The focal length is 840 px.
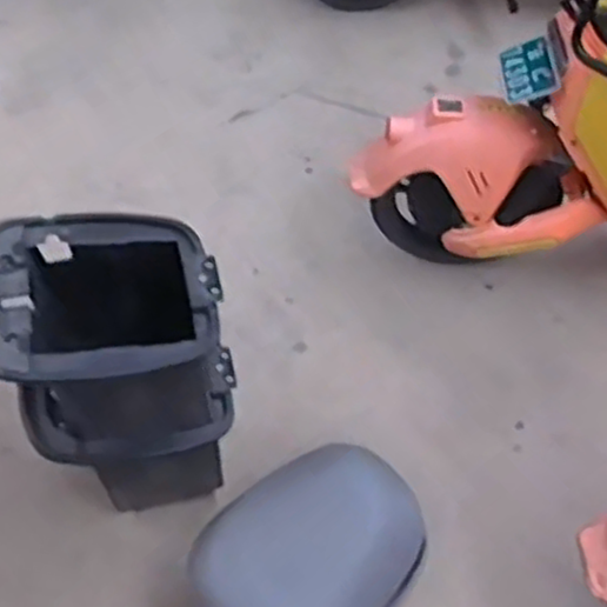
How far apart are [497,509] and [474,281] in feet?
1.642

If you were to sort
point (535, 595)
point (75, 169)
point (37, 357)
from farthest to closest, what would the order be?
point (75, 169) → point (535, 595) → point (37, 357)

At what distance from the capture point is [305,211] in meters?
1.929

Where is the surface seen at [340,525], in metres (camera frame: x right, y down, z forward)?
(0.061, 0.359, 1.404)

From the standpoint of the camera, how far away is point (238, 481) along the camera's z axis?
1552mm

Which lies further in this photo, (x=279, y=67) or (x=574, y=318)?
(x=279, y=67)

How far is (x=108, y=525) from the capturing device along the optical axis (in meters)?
1.453

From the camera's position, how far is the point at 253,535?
137.8cm

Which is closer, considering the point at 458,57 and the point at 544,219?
the point at 544,219

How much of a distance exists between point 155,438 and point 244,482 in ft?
1.021

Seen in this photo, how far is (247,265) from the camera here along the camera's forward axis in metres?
1.842

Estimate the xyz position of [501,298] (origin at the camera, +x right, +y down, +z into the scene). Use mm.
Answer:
(417, -13, 1756)

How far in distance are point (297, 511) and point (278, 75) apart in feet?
3.971

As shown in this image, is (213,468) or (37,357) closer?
(37,357)

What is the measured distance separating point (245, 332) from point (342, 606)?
59.4 centimetres

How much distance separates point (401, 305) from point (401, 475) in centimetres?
41.3

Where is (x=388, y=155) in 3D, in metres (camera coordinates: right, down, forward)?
(0.166, -0.287, 1.603)

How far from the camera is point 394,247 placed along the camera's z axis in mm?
1817

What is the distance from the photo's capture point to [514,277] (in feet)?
5.817

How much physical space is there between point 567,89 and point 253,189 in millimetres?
788

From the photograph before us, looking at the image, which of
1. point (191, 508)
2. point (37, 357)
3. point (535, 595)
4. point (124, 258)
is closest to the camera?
point (37, 357)

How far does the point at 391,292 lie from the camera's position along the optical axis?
1.768 m

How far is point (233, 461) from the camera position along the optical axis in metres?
1.543
